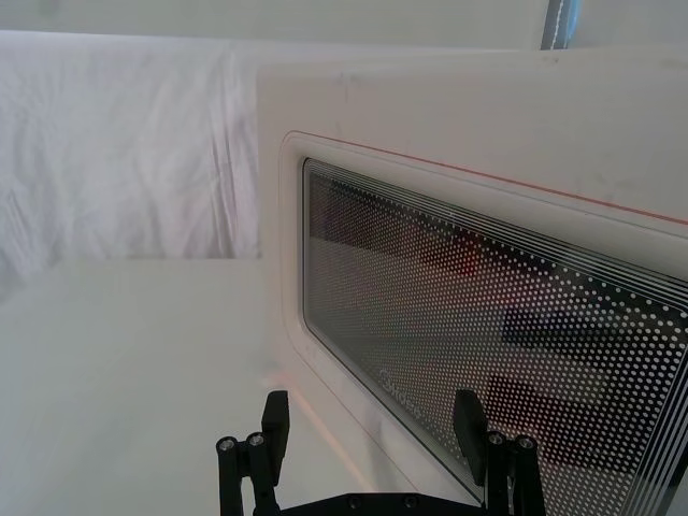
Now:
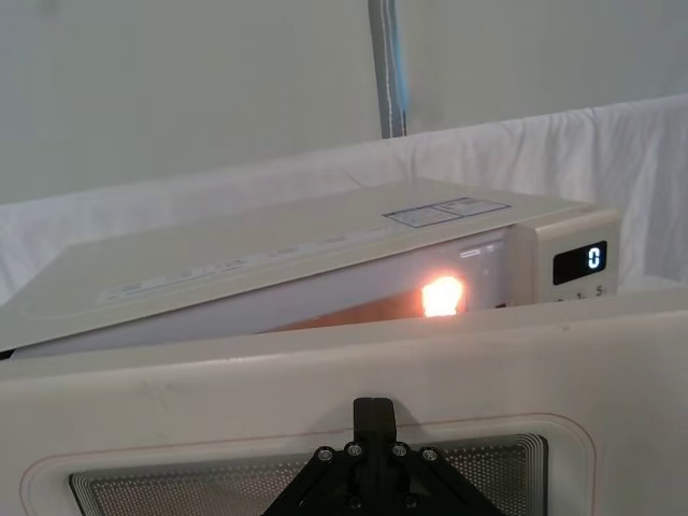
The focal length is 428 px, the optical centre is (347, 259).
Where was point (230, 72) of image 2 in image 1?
out of view
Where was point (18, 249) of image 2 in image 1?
[235, 76]
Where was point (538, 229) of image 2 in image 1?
out of view
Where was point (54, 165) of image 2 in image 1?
[250, 32]
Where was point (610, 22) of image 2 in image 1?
out of view
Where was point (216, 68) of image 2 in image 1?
out of view
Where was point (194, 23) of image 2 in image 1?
out of view
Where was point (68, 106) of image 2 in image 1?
out of view
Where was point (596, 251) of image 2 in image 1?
out of view
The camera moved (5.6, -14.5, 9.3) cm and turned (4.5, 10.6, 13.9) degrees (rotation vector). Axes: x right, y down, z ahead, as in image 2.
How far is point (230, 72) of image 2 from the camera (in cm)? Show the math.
Same point in image 1: out of view, so can't triangulate
Depth ≈ 74.8 cm
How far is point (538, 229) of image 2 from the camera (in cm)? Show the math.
Same point in image 1: out of view, so can't triangulate
Depth ≈ 29.3 cm
